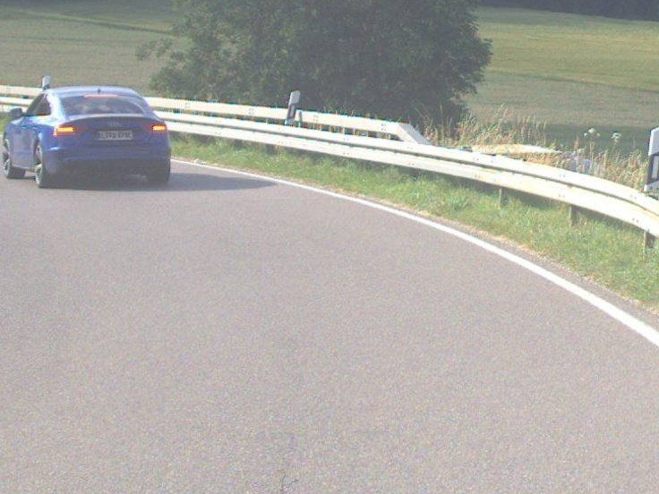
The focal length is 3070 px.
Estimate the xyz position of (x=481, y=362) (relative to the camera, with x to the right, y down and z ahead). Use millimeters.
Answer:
(863, 656, 17492)

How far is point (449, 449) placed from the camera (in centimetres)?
1335

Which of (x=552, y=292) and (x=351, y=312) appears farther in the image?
(x=552, y=292)

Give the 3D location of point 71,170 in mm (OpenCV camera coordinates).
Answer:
(-3794, -1115, 45334)

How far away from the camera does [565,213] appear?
30382 millimetres

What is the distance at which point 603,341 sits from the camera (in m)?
18.7

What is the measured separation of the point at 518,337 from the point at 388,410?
4.22 meters

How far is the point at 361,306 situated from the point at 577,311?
5.78ft

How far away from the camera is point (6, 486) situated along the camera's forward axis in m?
12.4

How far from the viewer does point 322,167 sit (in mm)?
43872

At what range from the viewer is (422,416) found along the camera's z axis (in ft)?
48.3

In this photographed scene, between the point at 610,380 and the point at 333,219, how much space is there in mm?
16969

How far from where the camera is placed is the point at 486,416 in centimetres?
1472

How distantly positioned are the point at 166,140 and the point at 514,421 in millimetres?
27134

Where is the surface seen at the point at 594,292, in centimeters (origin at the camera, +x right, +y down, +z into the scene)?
(197, 34, 2287)

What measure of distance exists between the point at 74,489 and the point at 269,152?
3572 centimetres

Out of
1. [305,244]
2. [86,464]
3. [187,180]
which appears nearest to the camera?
[86,464]

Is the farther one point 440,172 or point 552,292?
point 440,172

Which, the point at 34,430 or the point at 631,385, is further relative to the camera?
the point at 631,385

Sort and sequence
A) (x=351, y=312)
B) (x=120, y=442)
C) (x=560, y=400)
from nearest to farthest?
(x=120, y=442), (x=560, y=400), (x=351, y=312)

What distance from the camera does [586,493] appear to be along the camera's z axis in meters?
11.8

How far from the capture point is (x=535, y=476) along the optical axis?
40.9 ft

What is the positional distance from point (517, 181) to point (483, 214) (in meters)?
2.55
